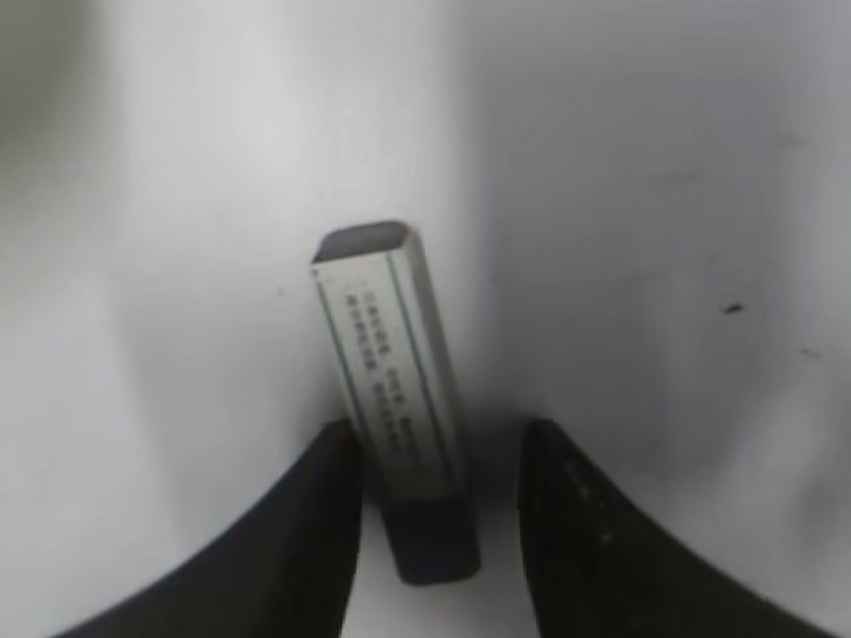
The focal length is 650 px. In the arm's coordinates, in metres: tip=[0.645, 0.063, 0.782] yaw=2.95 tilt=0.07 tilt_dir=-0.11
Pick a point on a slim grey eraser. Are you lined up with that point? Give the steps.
Slim grey eraser: at (395, 387)
Spot straight below the gripper: (438, 466)
Offset right in the image: about -0.007 m
Offset up in the image: about 0.021 m
Image right, in the arm's axes = (cos(yaw), sin(yaw)) = (cos(2.95), sin(2.95)) = (-0.982, 0.190)
Image up, in the arm's axes = (-sin(yaw), cos(yaw)) = (-0.190, -0.982)
Move = offset right * image right + offset up * image up = -0.007 * (-0.982, 0.190) + 0.021 * (-0.190, -0.982) = (0.003, -0.022) m
Goal = tip + move = (0.645, 0.063) + (0.003, -0.022) = (0.648, 0.041) m
Distance to move = sqrt(0.003^2 + (-0.022)^2) = 0.022 m
Lined up (within 0.02 m)? 0.022 >= 0.02, so no
